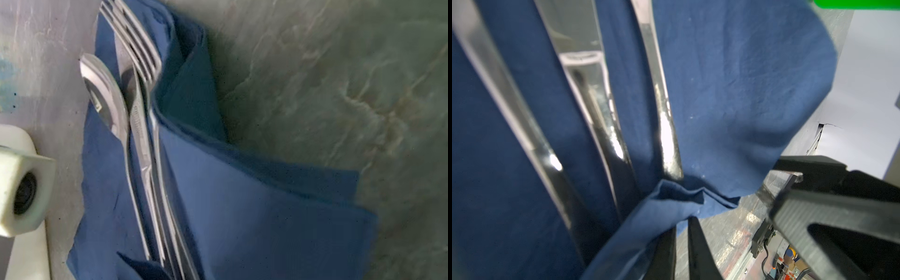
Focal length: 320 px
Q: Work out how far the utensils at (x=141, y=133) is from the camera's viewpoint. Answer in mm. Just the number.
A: 171
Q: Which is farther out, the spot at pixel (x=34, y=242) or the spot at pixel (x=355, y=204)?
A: spot at pixel (x=34, y=242)
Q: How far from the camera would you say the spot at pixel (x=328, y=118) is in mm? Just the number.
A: 96
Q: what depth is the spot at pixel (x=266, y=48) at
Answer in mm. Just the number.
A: 112
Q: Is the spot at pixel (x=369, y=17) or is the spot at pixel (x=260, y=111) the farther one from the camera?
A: spot at pixel (x=260, y=111)
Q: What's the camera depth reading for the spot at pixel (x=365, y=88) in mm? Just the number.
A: 88
